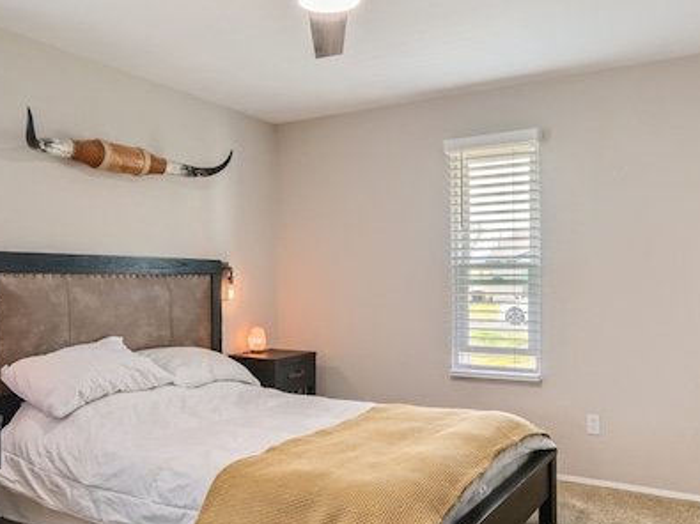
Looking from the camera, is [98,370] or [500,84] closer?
[98,370]

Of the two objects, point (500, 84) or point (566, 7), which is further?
point (500, 84)

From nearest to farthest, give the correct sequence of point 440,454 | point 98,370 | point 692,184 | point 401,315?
1. point 440,454
2. point 98,370
3. point 692,184
4. point 401,315

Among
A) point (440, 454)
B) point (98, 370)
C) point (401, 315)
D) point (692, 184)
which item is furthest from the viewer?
point (401, 315)

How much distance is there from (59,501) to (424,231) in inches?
114

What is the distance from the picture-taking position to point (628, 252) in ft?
12.9

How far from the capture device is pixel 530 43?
3.58m

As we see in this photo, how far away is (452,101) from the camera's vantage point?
451cm

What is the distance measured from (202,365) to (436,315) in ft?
5.54

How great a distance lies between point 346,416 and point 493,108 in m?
2.33

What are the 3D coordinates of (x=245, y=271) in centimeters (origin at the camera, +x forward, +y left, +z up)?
(488, 79, -8)

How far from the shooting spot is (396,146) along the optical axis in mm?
4726

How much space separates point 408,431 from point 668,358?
1.86 metres

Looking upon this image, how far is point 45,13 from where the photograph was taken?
307cm

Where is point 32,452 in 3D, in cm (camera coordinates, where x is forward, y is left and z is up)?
(279, 140, -84)

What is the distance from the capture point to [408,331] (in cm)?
465

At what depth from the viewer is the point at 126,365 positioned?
10.7 feet

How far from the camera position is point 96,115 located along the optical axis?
12.3ft

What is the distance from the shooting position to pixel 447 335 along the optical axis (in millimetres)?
4496

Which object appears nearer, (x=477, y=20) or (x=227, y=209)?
(x=477, y=20)

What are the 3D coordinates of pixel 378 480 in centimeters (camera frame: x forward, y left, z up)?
(215, -9, -73)

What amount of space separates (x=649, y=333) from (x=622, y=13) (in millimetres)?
1817

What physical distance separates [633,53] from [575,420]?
86.7 inches
